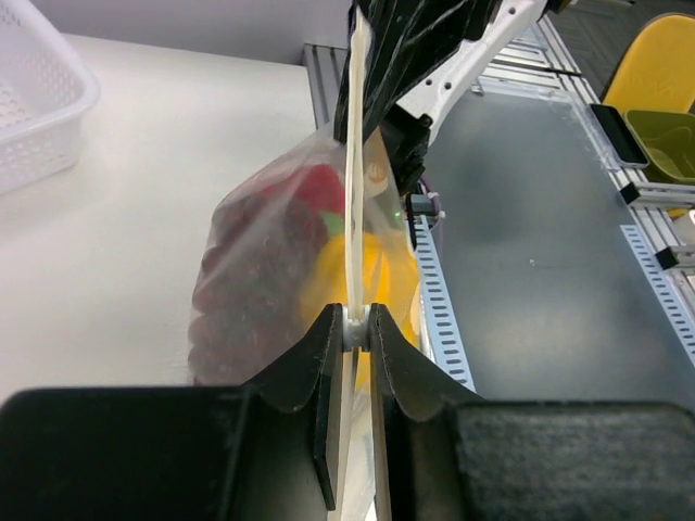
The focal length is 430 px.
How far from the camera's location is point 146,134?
507 mm

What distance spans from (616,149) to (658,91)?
33.67 inches

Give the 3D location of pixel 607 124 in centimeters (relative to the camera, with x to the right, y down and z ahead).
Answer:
(48.1, -25.9, 79.3)

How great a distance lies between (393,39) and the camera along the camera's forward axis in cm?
14.5

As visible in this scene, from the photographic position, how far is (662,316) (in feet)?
1.96

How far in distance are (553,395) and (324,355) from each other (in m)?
0.47

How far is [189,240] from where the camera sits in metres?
0.46

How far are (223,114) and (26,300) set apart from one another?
31.4 centimetres

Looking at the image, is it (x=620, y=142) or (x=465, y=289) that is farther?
(x=620, y=142)

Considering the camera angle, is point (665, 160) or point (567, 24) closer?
point (665, 160)

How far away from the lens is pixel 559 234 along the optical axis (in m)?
0.62

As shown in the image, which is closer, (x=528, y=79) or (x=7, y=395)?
(x=7, y=395)

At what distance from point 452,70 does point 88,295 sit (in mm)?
415

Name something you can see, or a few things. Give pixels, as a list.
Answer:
- strip [354, 228]

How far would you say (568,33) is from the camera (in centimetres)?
284.0

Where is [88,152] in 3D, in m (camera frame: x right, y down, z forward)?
(-0.298, -0.123, 0.473)

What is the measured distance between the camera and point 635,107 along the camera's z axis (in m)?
1.37

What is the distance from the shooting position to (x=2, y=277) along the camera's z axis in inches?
15.18
